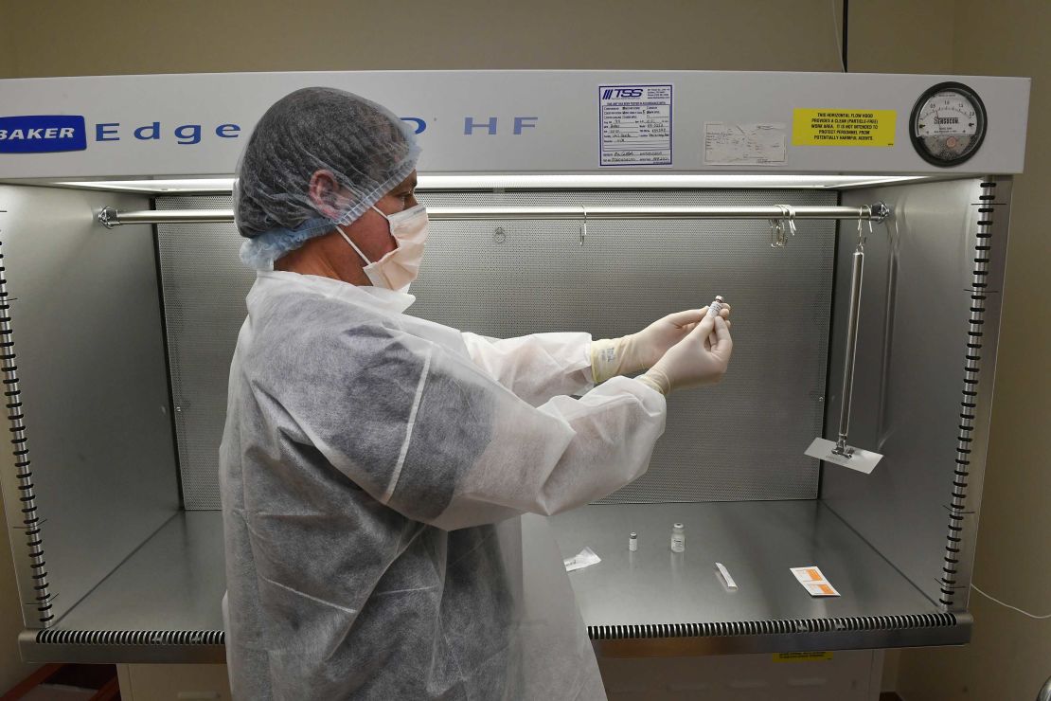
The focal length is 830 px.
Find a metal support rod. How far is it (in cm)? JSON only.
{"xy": [541, 214], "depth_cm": 158.6}
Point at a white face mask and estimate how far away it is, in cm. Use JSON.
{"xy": [401, 255], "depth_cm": 116.3}
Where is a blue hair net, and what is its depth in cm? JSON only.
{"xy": [307, 152], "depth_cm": 108.7}
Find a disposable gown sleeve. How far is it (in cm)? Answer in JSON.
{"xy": [457, 430], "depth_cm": 102.4}
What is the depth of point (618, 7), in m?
1.99
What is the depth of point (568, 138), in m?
1.30
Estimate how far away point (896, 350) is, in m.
1.65
